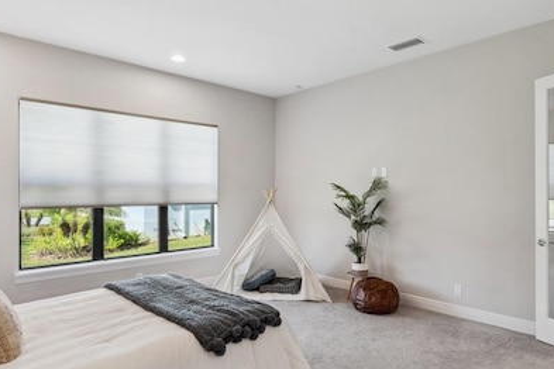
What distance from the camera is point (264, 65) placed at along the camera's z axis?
4271 millimetres

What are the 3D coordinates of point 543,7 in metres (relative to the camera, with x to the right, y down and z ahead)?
(2.19, -1.45, 2.83)

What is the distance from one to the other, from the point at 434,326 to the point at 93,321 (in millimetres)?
2952

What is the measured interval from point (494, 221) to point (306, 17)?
8.58ft

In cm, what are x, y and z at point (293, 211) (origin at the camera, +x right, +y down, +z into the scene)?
(28, 42, 548)

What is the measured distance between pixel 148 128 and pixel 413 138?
3.16 meters

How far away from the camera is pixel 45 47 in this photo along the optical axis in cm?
379

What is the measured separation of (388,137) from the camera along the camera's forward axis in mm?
4321

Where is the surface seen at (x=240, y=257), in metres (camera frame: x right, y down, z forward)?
(-0.43, 0.89, 4.49)

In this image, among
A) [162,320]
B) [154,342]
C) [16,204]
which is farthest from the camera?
[16,204]

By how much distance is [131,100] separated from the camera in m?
4.35

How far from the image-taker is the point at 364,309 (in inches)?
150

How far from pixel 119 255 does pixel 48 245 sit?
28.1 inches

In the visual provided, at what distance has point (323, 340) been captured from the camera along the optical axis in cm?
319

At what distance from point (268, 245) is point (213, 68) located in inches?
95.2

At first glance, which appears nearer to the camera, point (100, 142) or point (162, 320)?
point (162, 320)

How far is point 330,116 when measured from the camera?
4.99 metres

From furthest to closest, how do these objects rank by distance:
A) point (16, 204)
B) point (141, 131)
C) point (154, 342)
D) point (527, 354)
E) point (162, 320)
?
point (141, 131), point (16, 204), point (527, 354), point (162, 320), point (154, 342)

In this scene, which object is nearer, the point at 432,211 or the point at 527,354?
the point at 527,354

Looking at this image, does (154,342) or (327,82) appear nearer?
(154,342)

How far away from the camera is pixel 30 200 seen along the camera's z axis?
3.70 meters

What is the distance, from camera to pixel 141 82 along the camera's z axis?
14.5ft

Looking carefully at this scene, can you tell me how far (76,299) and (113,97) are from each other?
2.47 metres
